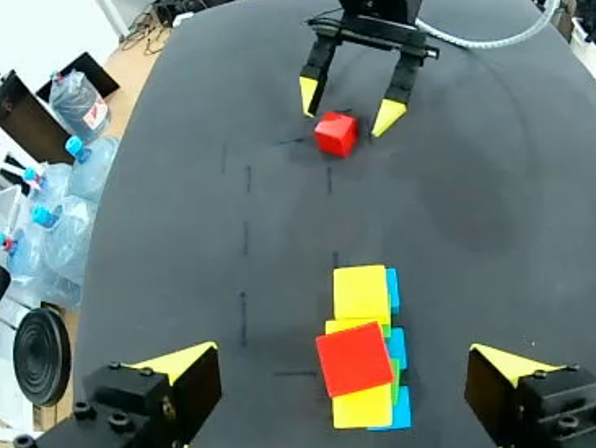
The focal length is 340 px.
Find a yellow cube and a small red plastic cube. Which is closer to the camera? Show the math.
Yellow cube: pixel (360, 285), depth ≈ 19.3 cm
Small red plastic cube: pixel (337, 127), depth ≈ 32.3 cm
Compare the depths: 19.3 < 32.3
Closer: yellow cube
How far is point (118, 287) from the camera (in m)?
0.309
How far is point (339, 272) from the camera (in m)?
0.198
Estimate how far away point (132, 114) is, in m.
0.435
